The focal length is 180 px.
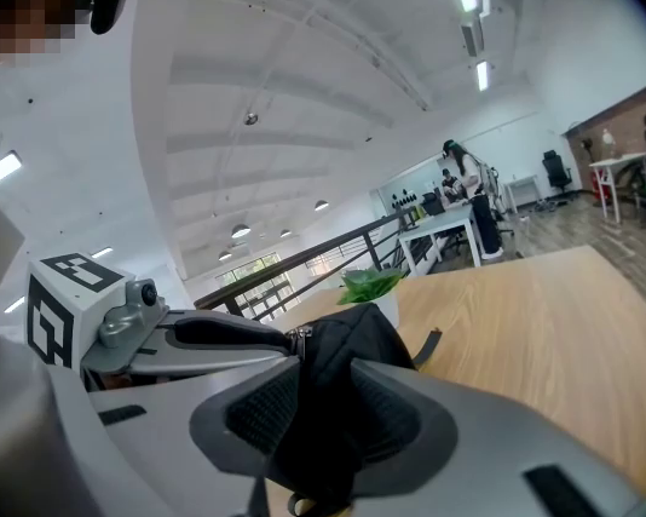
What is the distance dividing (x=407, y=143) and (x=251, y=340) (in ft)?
21.324

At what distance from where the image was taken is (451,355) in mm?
238

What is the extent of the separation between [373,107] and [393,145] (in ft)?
5.982

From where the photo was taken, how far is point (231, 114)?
2521 millimetres

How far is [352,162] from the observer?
6.352 metres

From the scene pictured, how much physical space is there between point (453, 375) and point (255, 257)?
6.978m

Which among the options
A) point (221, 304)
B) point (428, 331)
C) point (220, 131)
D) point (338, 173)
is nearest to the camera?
point (428, 331)

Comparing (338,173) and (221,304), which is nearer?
(221,304)

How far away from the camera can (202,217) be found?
4.964 m

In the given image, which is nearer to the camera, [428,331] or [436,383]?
[436,383]

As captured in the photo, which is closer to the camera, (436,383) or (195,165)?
(436,383)

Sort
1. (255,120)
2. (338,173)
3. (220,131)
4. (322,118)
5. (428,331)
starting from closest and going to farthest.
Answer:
(428,331)
(255,120)
(220,131)
(322,118)
(338,173)

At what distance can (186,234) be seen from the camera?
16.785 ft

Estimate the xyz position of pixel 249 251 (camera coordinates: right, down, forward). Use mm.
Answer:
(-2780, -297, 6687)

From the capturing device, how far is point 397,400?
0.063 metres

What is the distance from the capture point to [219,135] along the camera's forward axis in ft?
9.301

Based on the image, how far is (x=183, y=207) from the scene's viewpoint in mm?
4098

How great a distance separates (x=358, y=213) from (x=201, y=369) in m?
6.946

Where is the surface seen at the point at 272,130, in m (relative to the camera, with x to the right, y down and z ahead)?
(-1.079, -2.793, 3.486)

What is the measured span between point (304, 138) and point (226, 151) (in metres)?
1.996

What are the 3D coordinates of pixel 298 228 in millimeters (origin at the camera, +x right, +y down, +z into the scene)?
(-950, -1169, 6965)

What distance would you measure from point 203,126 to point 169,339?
380.7cm

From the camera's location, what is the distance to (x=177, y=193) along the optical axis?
3.575 meters
